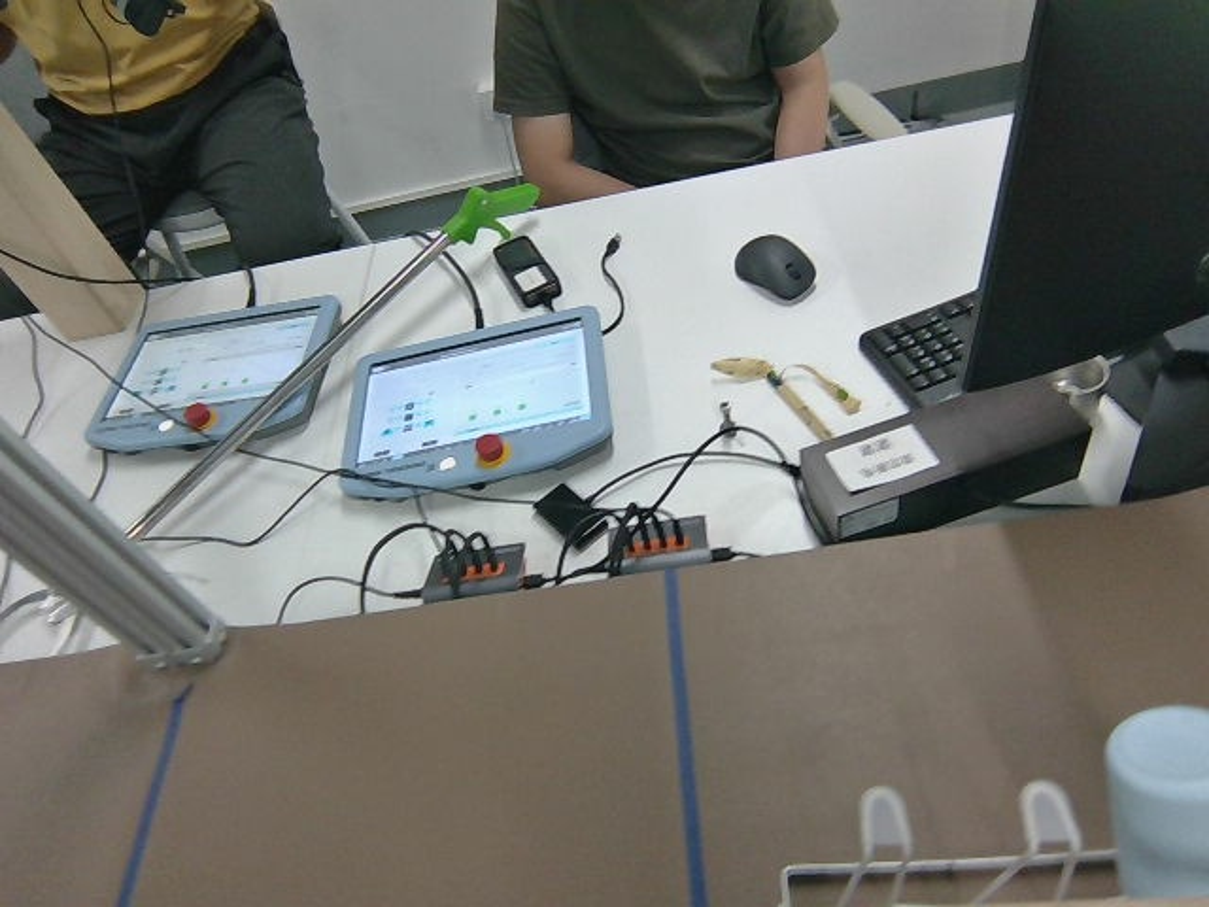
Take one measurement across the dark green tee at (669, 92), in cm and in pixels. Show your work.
Actual size ≈ 43.5 cm
Edges: (495, 92), (777, 92)
Size in pixels = 777 - 495 = 282 px
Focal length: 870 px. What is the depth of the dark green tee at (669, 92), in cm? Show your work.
Depth = focal length * actual size / size in pixels = 870 * 43.5 / 282 = 134.2 cm
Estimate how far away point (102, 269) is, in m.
1.222
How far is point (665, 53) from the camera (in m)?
1.281
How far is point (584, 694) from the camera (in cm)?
62.5
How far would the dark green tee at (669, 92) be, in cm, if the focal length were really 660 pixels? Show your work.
Depth = focal length * actual size / size in pixels = 660 * 43.5 / 282 = 101.8 cm
